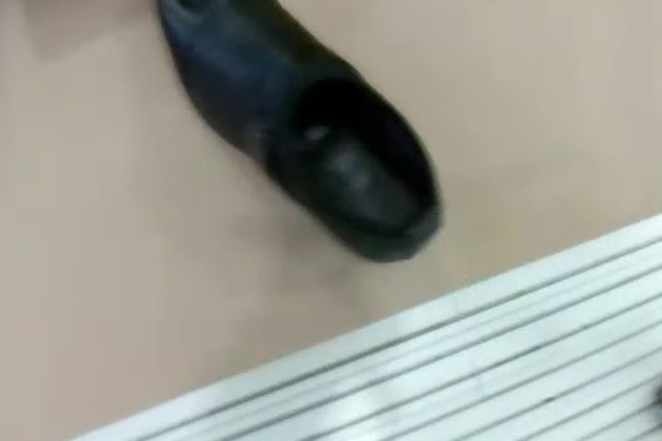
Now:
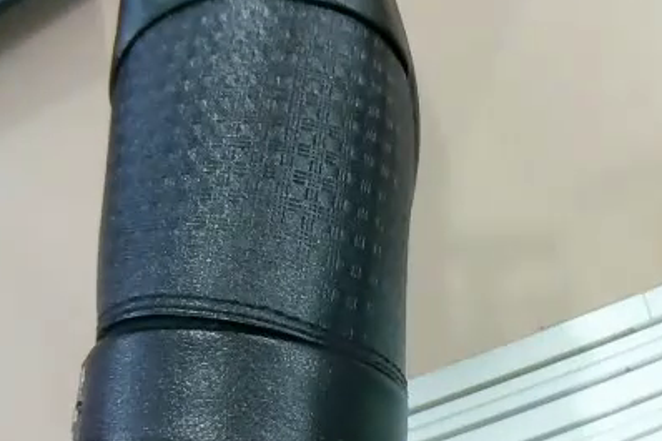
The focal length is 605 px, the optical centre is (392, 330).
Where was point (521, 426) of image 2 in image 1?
[345, 408]
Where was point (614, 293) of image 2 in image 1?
[423, 295]
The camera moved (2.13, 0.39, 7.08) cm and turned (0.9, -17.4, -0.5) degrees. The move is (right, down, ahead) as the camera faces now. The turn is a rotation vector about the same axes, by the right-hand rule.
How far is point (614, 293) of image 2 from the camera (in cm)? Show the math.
In image 1: (423, 295)
Lens distortion: too large to triangulate
Depth ≈ 35.3 cm
